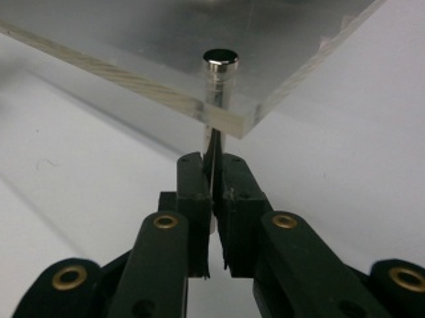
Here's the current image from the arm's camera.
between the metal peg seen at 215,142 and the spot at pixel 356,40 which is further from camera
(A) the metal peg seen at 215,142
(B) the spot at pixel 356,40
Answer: B
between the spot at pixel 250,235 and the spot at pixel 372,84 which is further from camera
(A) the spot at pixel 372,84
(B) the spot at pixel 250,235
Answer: A
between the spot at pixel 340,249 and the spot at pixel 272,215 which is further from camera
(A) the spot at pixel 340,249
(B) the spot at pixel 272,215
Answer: A
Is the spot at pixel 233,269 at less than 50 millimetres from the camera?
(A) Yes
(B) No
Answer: B
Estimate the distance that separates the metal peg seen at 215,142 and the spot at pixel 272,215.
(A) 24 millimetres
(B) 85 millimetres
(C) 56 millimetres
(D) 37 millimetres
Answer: A
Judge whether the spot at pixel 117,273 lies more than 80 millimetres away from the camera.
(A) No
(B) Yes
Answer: A
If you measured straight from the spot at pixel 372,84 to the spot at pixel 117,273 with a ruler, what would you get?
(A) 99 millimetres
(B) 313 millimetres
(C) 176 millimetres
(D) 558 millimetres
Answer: C
